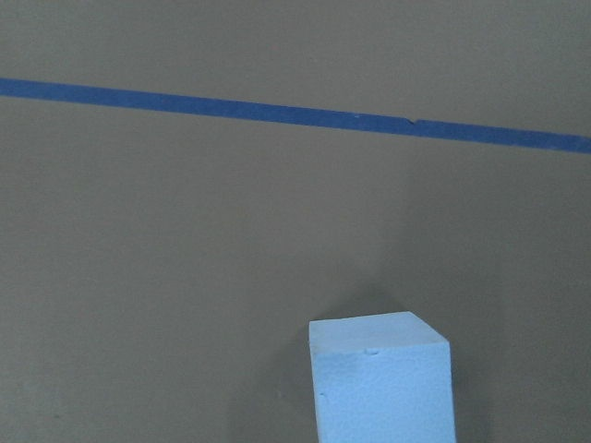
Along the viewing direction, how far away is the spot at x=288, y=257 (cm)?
Estimated at 24.6 centimetres.
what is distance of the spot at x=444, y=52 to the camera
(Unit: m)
Close to 0.247 metres.
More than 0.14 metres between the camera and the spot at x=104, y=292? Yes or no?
yes
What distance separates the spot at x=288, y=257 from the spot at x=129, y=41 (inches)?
Straight line: 6.0 inches.
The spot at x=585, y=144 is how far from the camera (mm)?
Somewhere near 249 millimetres.
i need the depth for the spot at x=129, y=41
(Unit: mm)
244 millimetres, roughly.
